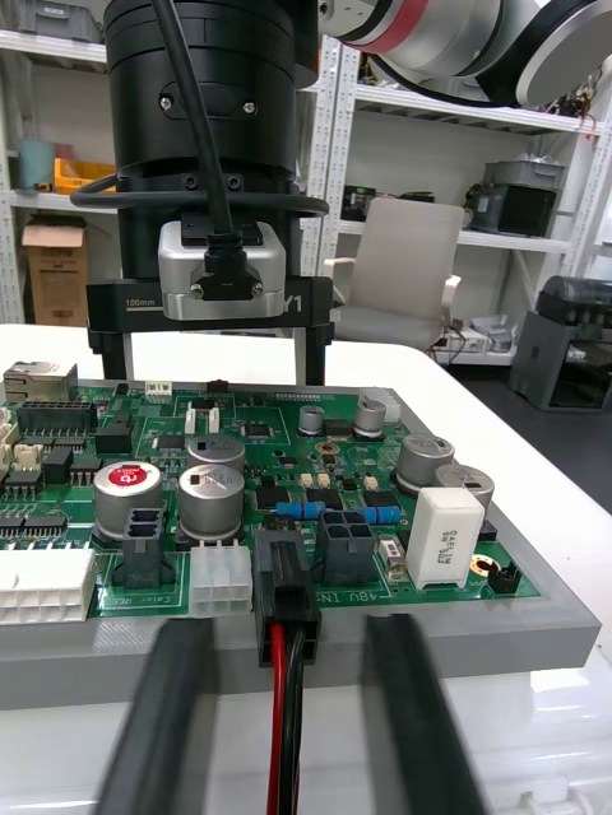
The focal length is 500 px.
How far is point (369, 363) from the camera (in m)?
0.782
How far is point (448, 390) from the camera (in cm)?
71.3
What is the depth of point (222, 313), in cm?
15.6
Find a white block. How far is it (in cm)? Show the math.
Pixel: (445, 530)
Endpoints: (435, 582), (455, 488)
Apparent size = sqrt((455 - 435)^2 + (582 - 488)^2) = 96 px
Real size ≈ 2.3 cm
Distance = focal length * real size / apparent size = 500 * 2.3 / 96 = 12.0 cm
